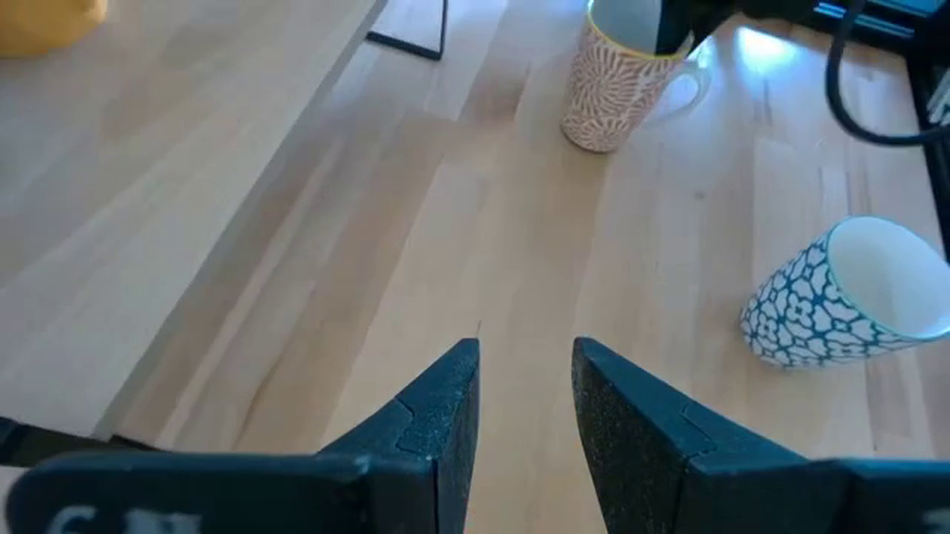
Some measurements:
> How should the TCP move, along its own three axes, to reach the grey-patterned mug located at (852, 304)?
8.2 inches to the right; 2.3 inches down; 6.2 inches forward
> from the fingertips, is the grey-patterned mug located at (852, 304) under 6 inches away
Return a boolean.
False
